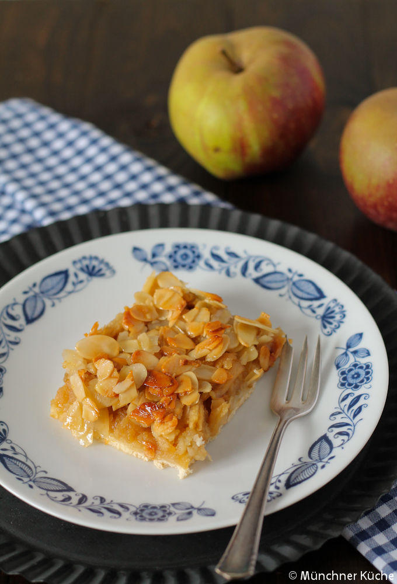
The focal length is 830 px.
For a two-finger grasp, how wide is the slice of apple cake at (x=164, y=373)? Reply in plain English.
From the image, the width of the slice of apple cake at (x=164, y=373) is estimated at 82 millimeters.
Any idea how far the slice of apple cake at (x=164, y=373) is from the fork handle at (x=252, y=517)? Reply in plain English.
The Euclidean distance from the slice of apple cake at (x=164, y=373) to the fork handle at (x=252, y=517) measures 82 millimeters.
How wide is the fork tine at (x=314, y=379), so I know how far to open the claw? Reply in plain English.
The breadth of the fork tine at (x=314, y=379) is about 4 millimeters.
Work out how long the sliced almond topping at (x=97, y=346) is. Reply in plain English.
The longest measurement of the sliced almond topping at (x=97, y=346) is around 20 millimeters.
How wide is the yellow red apple at (x=246, y=101) where the fingers would close on it? Reply in plain English.
The breadth of the yellow red apple at (x=246, y=101) is about 96 millimeters.
Which of these two is further from the camera: the slice of apple cake at (x=164, y=373), the yellow red apple at (x=246, y=101)? Reply in plain English.
Between the slice of apple cake at (x=164, y=373) and the yellow red apple at (x=246, y=101), the one lying at greater depth is the yellow red apple.
depth check: the fork handle at (x=252, y=517) vs the sliced almond topping at (x=97, y=346), which is farther
Reply in plain English.
Of the two, the fork handle at (x=252, y=517) and the sliced almond topping at (x=97, y=346), the farther is the sliced almond topping.
